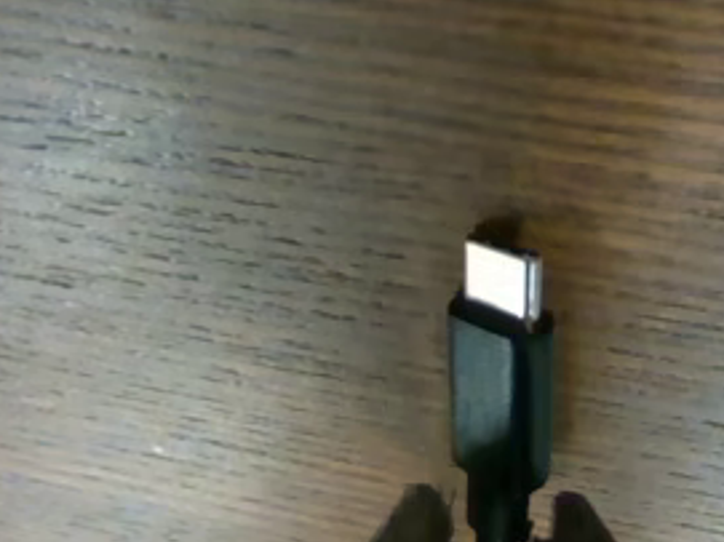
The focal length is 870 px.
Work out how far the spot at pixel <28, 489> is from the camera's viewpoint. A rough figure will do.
0.14 m
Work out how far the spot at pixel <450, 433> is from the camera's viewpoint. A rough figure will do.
0.09 m
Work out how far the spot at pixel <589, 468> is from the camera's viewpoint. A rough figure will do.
0.10 m
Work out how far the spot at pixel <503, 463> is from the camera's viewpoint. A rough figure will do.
0.09 m
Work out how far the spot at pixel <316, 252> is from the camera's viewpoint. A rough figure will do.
0.09 m
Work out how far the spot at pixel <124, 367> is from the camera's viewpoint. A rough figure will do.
0.11 m
